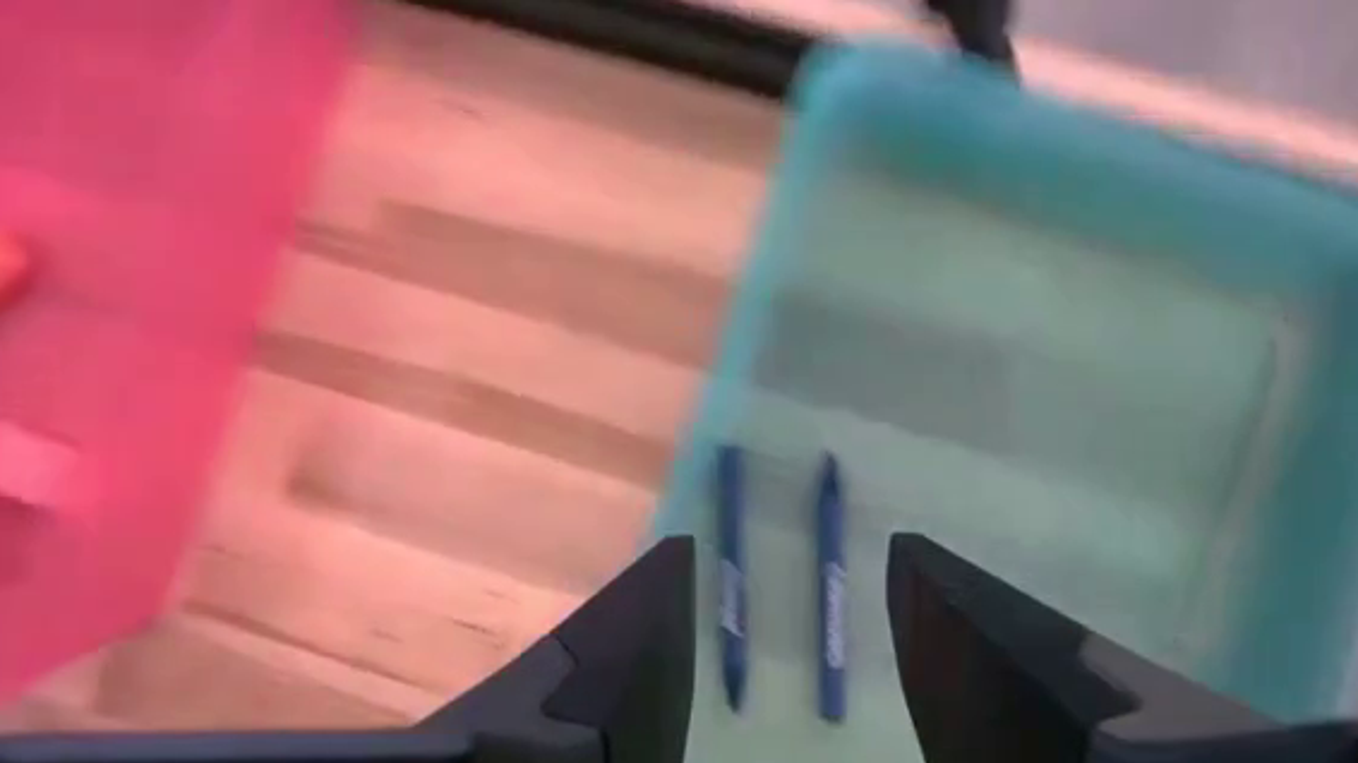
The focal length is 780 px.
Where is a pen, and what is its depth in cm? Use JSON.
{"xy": [833, 517], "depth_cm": 26.5}
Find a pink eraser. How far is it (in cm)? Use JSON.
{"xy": [22, 464], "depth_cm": 27.1}
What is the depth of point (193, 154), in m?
0.28
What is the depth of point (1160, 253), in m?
0.27
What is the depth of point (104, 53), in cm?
28.4
